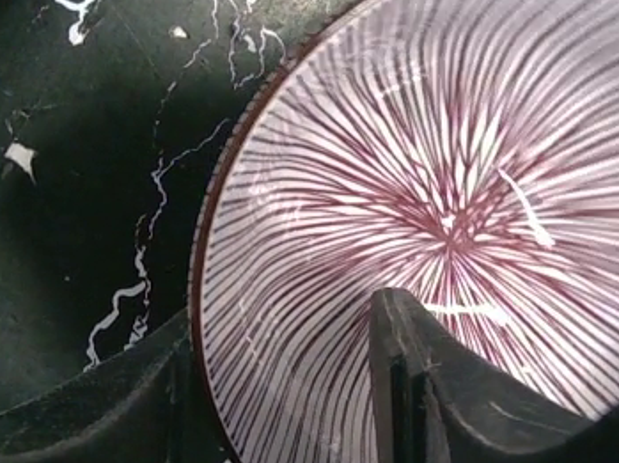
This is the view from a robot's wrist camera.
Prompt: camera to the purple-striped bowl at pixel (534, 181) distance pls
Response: About 6 inches.

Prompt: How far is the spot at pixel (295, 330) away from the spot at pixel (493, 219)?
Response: Around 2 inches.

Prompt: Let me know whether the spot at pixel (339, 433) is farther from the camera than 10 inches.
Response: no

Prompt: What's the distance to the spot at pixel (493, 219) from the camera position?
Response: 6 inches.

